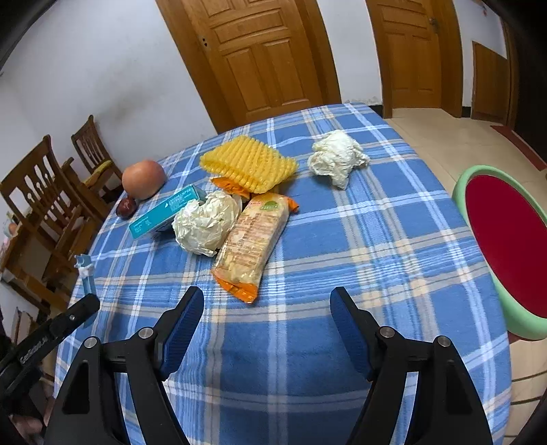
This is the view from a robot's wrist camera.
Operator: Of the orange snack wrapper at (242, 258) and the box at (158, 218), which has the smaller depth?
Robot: The orange snack wrapper.
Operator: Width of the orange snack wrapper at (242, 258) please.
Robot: 3.9cm.
